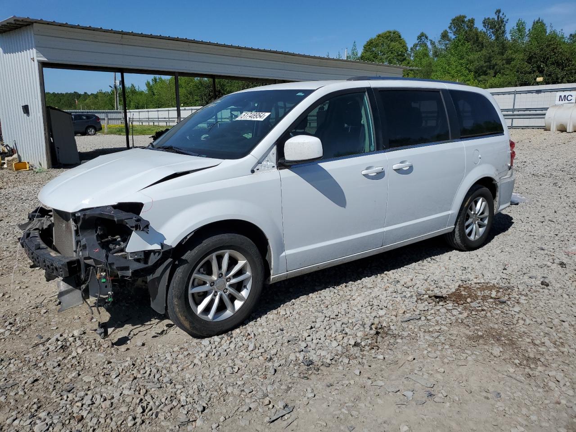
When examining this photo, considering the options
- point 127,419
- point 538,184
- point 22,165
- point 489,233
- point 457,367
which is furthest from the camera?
point 22,165

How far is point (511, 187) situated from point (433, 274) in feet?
6.56

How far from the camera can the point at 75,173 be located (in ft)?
13.3

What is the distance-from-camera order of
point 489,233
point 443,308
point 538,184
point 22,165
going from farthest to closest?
point 22,165, point 538,184, point 489,233, point 443,308

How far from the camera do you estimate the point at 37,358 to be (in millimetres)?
3506

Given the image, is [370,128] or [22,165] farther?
[22,165]

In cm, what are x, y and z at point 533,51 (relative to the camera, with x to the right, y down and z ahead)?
(2376, -1589, 4547)

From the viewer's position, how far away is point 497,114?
6.02 m

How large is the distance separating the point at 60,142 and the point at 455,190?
12960mm

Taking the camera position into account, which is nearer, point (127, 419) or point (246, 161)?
point (127, 419)

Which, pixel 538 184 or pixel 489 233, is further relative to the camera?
pixel 538 184

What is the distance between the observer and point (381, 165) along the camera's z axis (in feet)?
14.9

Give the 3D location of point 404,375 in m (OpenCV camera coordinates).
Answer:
(0.81, 1.11, 3.29)

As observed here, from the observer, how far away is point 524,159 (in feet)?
48.8

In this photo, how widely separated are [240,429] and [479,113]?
4.68m

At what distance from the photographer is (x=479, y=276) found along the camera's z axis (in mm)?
5066

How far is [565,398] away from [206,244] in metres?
2.63

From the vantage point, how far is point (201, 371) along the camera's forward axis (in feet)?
11.0

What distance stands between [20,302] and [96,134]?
37.1 metres

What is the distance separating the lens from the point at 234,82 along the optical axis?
198 ft

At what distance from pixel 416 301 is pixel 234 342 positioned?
1.80 meters

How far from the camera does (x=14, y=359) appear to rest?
3.48 m

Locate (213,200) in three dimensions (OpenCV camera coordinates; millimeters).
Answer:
(-565, -118, 3592)
